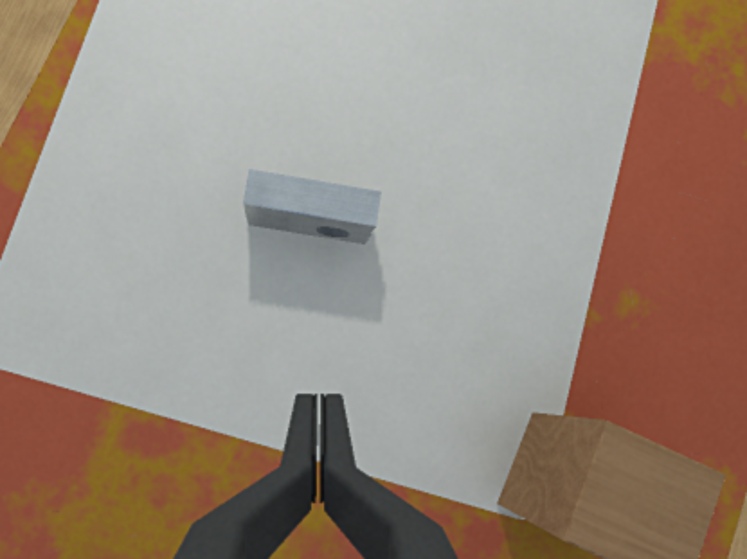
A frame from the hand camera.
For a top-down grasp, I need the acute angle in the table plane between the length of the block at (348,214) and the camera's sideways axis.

8 deg

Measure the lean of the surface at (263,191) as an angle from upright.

90 deg

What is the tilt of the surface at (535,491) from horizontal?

90 deg

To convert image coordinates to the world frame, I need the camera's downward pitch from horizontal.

76 deg

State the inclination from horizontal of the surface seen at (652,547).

0 deg

